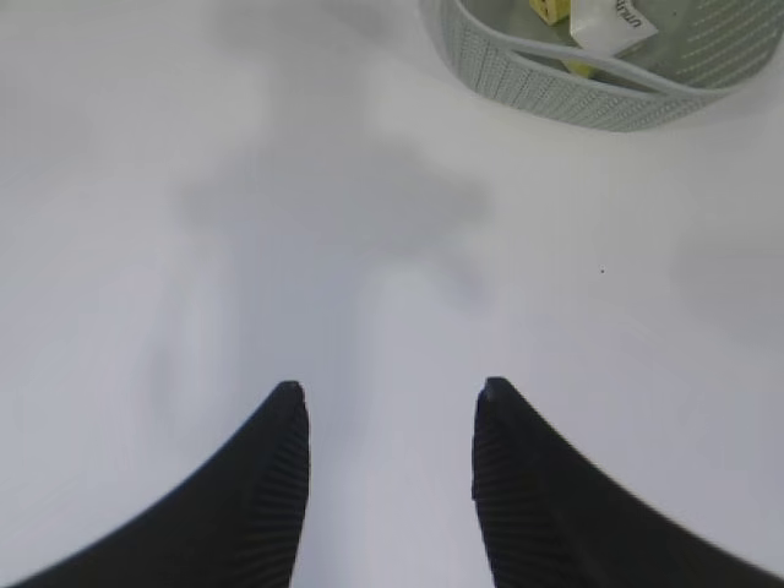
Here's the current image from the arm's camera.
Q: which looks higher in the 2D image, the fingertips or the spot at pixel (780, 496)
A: the fingertips
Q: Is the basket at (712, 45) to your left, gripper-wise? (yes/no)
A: no
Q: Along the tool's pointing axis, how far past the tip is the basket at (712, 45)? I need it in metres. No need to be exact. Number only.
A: 0.22
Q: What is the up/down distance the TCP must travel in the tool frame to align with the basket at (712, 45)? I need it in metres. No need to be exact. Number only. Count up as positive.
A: +0.05
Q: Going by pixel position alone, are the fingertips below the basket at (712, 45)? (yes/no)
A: yes
